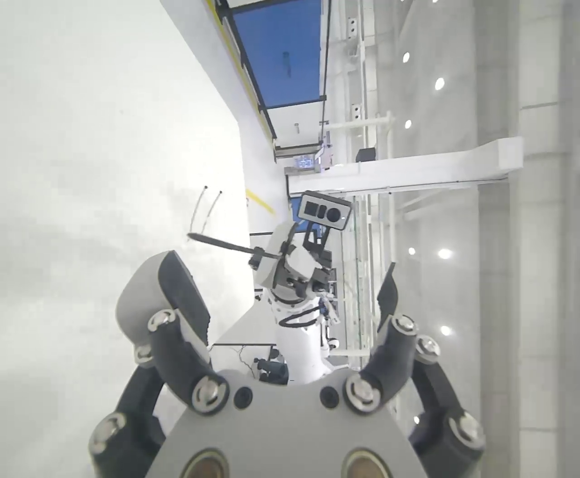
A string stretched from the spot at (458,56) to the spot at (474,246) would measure 256 centimeters.
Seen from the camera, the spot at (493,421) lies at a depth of 251 centimeters.
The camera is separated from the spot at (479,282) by 277 centimeters.
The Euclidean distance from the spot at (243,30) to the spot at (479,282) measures 390 centimeters.
